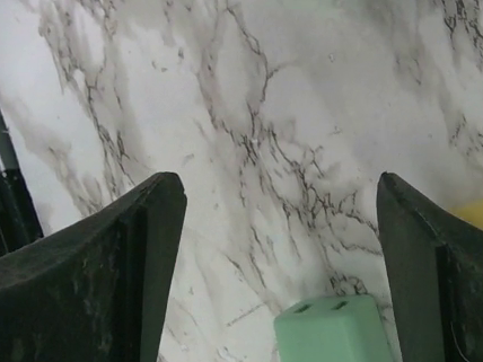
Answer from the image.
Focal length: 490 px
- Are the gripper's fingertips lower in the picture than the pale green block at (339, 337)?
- No.
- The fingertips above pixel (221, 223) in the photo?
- Yes.
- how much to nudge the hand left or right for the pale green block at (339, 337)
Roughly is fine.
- Right: 22 millimetres.
